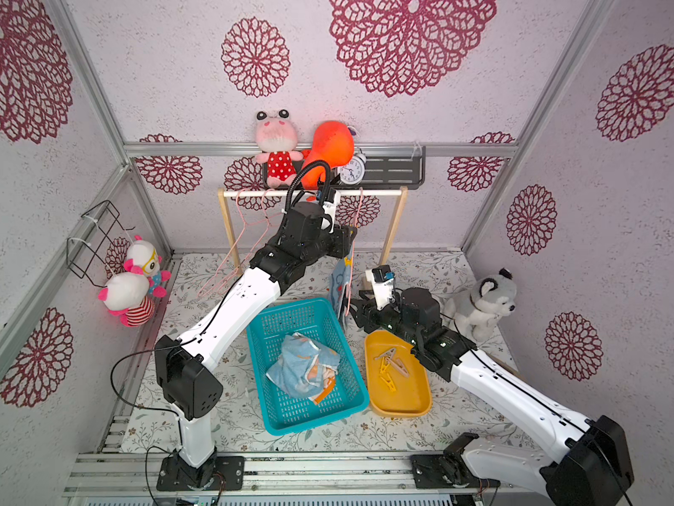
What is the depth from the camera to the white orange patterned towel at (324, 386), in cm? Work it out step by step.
Physical size ≈ 10.7 cm
Opposite edges: (317, 404), (332, 368)
Apparent size = √((332 − 317)² + (404 − 368)²) = 39 px
Focal length ≈ 310 px
Distance from the camera = focal length × physical size ÷ apparent size = 310 × 10.7 ÷ 39 = 85.1 cm
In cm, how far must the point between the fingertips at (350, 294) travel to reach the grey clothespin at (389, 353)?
29.9
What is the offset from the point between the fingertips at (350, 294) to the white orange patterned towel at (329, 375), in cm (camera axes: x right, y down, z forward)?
-4.0, 23.4, 12.7
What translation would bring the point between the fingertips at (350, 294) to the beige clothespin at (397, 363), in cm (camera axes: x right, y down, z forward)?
16.2, 21.0, 15.6
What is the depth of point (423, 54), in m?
0.778
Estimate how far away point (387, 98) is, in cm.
85.5
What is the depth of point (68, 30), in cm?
71.5
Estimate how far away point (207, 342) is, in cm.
47.2
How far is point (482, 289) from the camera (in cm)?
86.5
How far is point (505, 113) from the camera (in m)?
0.887
